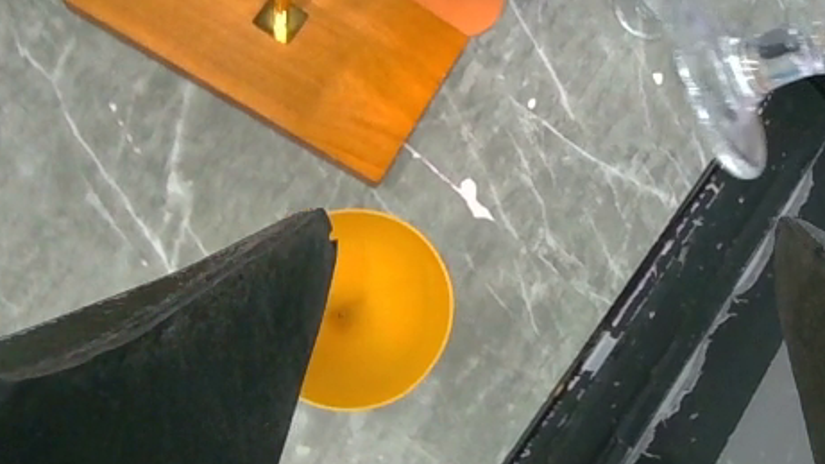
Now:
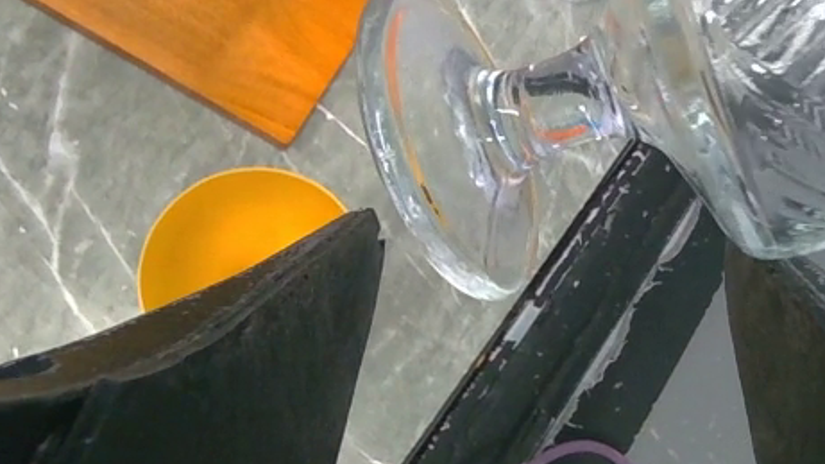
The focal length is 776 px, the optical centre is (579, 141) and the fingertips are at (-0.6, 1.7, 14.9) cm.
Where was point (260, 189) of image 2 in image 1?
[351, 226]
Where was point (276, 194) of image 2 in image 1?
[365, 230]
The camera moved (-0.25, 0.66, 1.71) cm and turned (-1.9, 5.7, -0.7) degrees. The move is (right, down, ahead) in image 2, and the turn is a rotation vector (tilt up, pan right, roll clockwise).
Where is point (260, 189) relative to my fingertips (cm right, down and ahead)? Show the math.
In image 1: (351, 226)
Lens distortion: small, but the point shifts too little to triangulate reliably
Depth ≈ 31.2 cm
Right of the camera = (x − centre x) × depth ÷ focal length = (260 − 579) × 31.2 ÷ 776 = -12.8 cm
Down from the camera = (y − centre y) × depth ÷ focal length = (189 − 141) × 31.2 ÷ 776 = 1.9 cm
From the fingertips = (right, down, depth) − fingertips = (-12.8, 1.9, 31.2) − (-0.6, 1.7, 14.9) = (-12.2, 0.2, 16.3) cm
Would the fingertips close on that exact spot? no
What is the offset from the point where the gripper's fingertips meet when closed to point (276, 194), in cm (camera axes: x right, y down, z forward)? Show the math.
In image 1: (365, 230)
Lens distortion: small, but the point shifts too little to triangulate reliably
Depth ≈ 31.7 cm
Right of the camera = (x − centre x) × depth ÷ focal length = (276 − 579) × 31.7 ÷ 776 = -12.4 cm
Down from the camera = (y − centre y) × depth ÷ focal length = (194 − 141) × 31.7 ÷ 776 = 2.2 cm
From the fingertips = (right, down, depth) − fingertips = (-12.4, 2.2, 31.7) − (-0.6, 1.7, 14.9) = (-11.8, 0.5, 16.8) cm
Would the fingertips close on that exact spot? no
